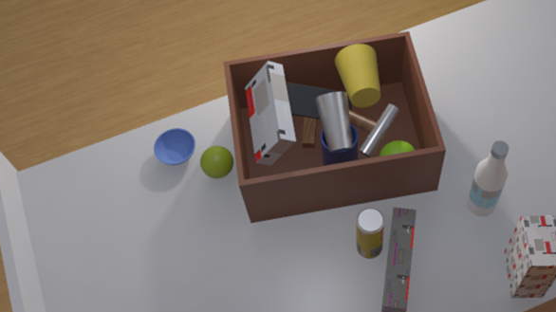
<question>Report the point-to-point distance between the ball at [216, 161] and the cup at [335, 120]. Measure in metres.</question>
<answer>roughly 0.28 m</answer>
<question>Say the depth of the box at [398, 262]. Measure in metres.</question>
<answer>roughly 1.34 m</answer>
<question>How far away from the viewer does the ball at [216, 161] sit? Measure in metres.</question>
<answer>roughly 1.47 m</answer>
<question>Point [250, 45] is how far from the camera? Measure in metres.</question>
<answer>roughly 2.57 m</answer>
<question>Estimate depth: point [267, 310]. Measure in metres.</question>
<answer>roughly 1.36 m</answer>
<question>Say the depth of the cup at [335, 120]. Measure in metres.</question>
<answer>roughly 1.35 m</answer>
<question>What depth does the camera see point [338, 48] at? Measure in metres.</question>
<answer>roughly 1.46 m</answer>
<question>Estimate the camera's range to point [198, 103]. Measure in metres.</question>
<answer>roughly 2.46 m</answer>
